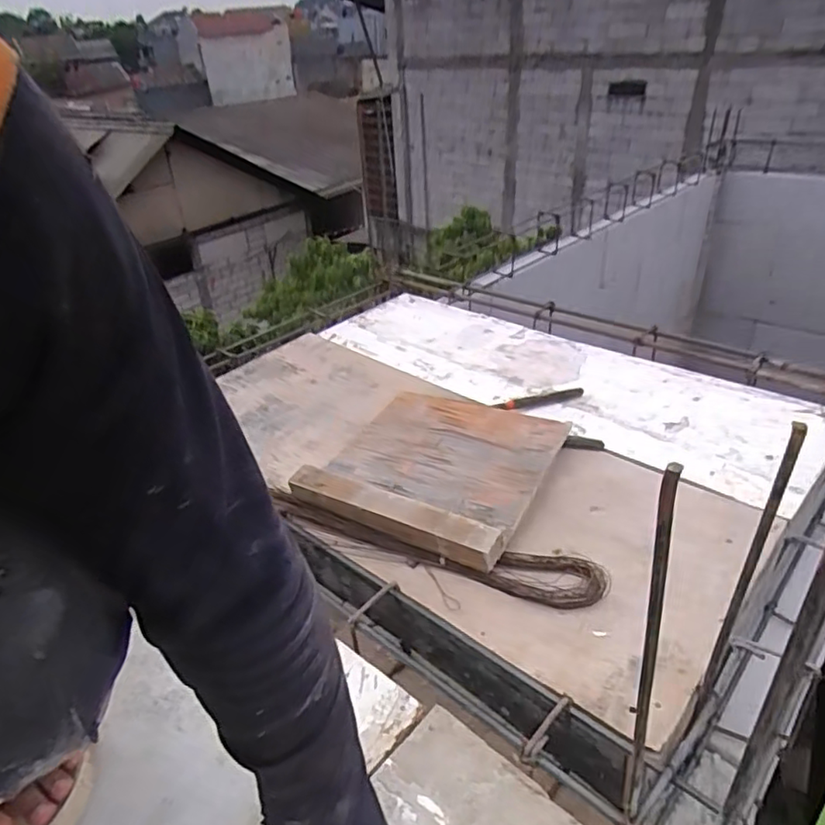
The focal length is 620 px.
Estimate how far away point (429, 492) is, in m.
0.80
